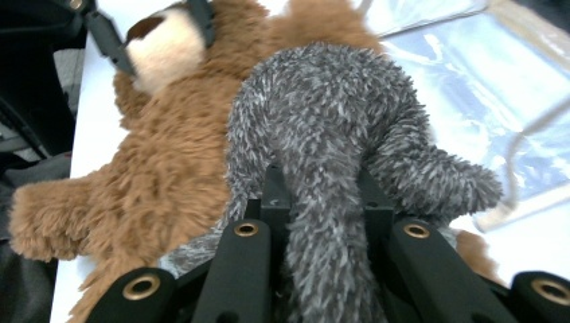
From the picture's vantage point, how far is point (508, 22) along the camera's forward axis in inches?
14.09

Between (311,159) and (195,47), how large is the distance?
147mm

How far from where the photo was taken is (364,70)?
0.324 ft

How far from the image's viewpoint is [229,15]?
0.213 m

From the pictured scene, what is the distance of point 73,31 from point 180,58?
0.277m

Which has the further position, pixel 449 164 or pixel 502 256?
pixel 502 256

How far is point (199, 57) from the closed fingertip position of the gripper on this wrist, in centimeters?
12.8

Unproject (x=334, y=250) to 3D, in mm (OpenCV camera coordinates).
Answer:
(11, 19, 62)

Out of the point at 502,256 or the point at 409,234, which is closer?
the point at 409,234

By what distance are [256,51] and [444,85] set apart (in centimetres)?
20.8

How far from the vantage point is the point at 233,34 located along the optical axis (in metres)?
0.206

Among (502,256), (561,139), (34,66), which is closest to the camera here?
(502,256)

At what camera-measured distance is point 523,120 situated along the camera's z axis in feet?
0.871

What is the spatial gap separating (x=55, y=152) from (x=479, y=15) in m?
0.665

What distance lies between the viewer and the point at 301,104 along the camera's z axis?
9.1cm

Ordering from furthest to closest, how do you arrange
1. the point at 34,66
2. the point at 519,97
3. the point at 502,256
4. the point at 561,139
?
the point at 34,66
the point at 519,97
the point at 561,139
the point at 502,256

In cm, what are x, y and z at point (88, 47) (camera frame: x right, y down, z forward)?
(-24.7, -14.3, 36.4)

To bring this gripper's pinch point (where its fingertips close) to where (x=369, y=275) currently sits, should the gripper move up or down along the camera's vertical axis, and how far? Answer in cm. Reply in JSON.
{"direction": "down", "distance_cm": 1.8}

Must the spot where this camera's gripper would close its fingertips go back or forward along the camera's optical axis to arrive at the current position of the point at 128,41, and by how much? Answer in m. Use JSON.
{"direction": "forward", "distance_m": 0.074}

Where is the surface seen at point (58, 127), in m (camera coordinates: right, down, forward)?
(-0.359, -0.054, 0.460)

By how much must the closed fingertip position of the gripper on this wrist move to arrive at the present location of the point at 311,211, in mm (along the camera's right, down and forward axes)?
(-3, 6, -42)

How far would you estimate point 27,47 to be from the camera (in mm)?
355

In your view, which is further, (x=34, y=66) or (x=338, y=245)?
(x=34, y=66)

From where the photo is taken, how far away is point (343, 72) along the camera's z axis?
0.318ft

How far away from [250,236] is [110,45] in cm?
17.7

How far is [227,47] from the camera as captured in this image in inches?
7.91

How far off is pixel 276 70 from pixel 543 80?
13.12 inches
